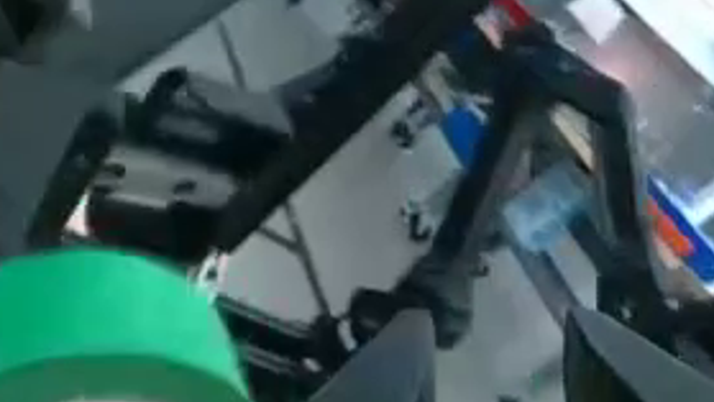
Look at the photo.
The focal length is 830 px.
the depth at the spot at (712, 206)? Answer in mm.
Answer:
It's about 4753 mm away.
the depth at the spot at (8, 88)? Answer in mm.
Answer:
It's about 170 mm away.
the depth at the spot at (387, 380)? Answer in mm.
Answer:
It's about 83 mm away.
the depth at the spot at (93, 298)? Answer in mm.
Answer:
It's about 124 mm away.
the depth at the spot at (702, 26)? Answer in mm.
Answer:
It's about 4962 mm away.
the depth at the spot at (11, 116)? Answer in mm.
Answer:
It's about 167 mm away.
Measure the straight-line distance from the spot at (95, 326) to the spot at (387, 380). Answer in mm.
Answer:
Approximately 53 mm.
